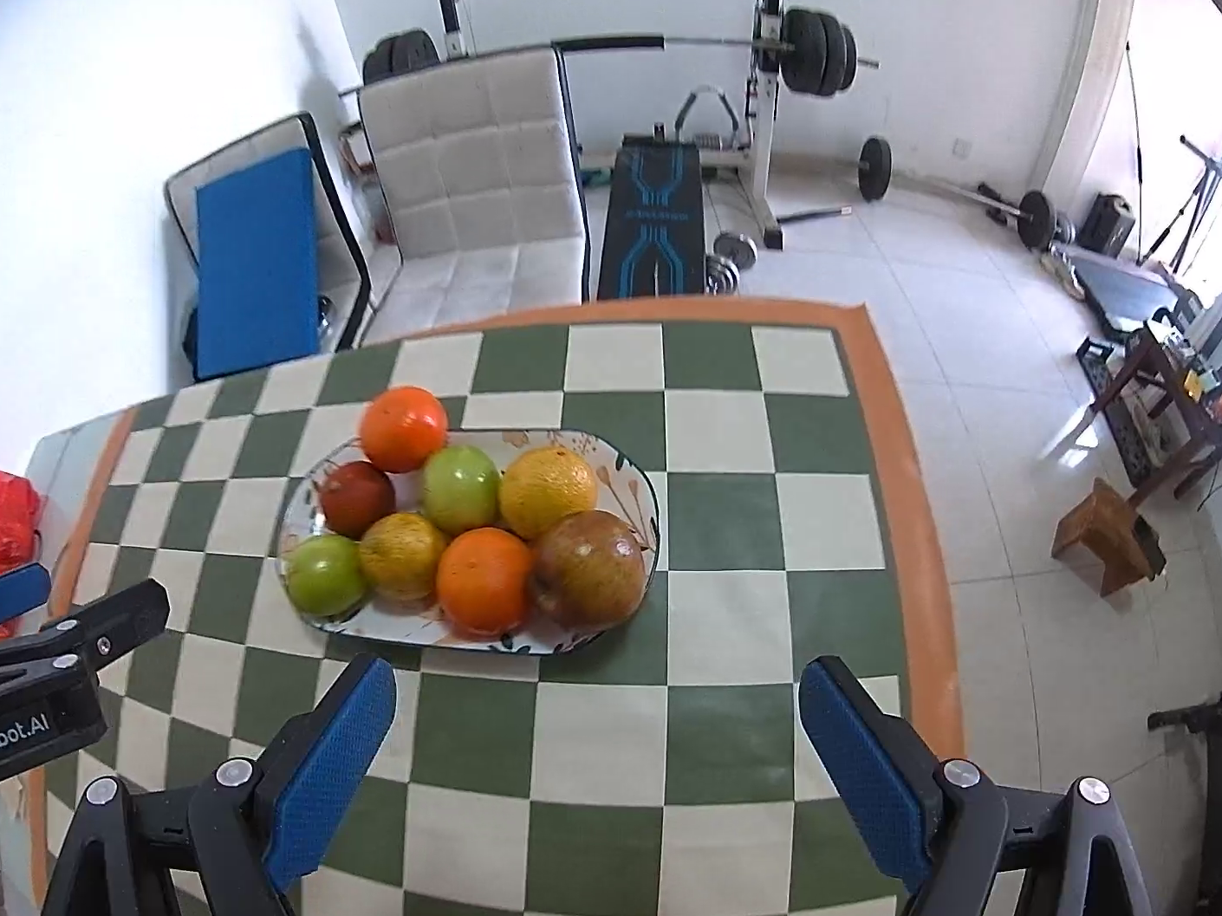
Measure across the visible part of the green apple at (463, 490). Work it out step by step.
Real size ~ 4.9 cm
Edge pixels: (422, 490), (497, 490)
Apparent size = 497 - 422 = 75 px
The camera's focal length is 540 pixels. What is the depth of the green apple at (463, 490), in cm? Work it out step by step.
Depth = focal length * real size / apparent size = 540 * 4.9 / 75 = 35.3 cm
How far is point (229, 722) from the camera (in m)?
0.32
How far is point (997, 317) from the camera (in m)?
1.41
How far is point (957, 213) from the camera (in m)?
1.72
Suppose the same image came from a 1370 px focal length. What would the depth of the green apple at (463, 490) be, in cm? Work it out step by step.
Depth = focal length * real size / apparent size = 1370 * 4.9 / 75 = 89.5 cm
